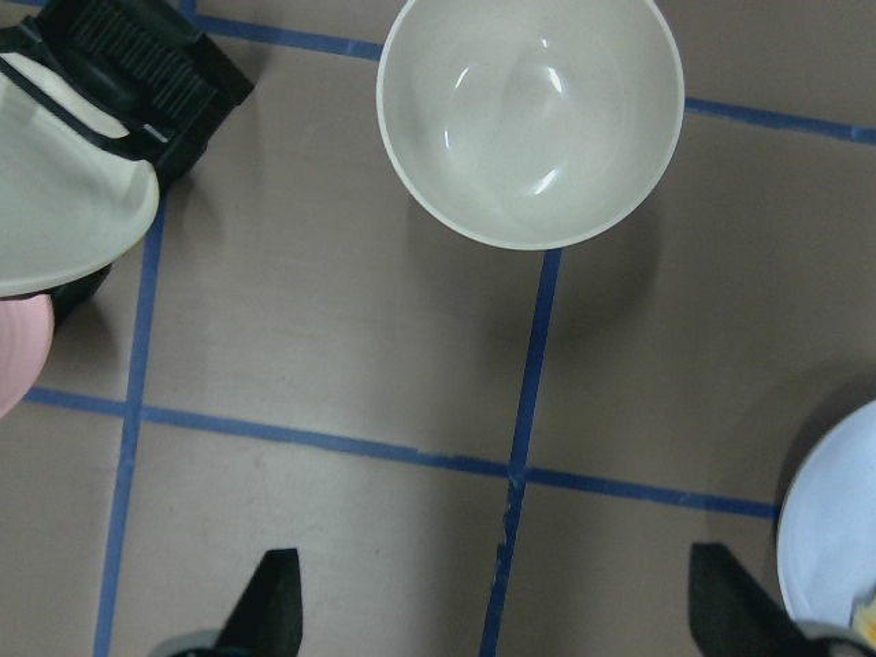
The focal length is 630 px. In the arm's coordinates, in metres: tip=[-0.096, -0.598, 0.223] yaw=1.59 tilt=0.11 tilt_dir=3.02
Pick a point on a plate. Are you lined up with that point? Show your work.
Plate: at (826, 548)
Going straight down, the gripper lands at: (459, 423)
Offset right in the picture ≈ 0.226 m
Offset up in the picture ≈ -0.083 m
Picture right, in the arm's axes = (cos(yaw), sin(yaw)) = (cos(1.59), sin(1.59)) = (-0.019, 1.000)
Picture up, in the arm's axes = (-sin(yaw), cos(yaw)) = (-1.000, -0.019)
Move = offset right × picture right + offset up × picture up = 0.226 × (-0.019, 1.000) + (-0.083) × (-1.000, -0.019) = (0.079, 0.228) m
New position = tip + move = (-0.096, -0.598) + (0.079, 0.228) = (-0.017, -0.370) m
Distance to move = √(0.079² + 0.228²) = 0.241 m
Lined up (within 0.02 m)? 0.241 ≥ 0.02, so no
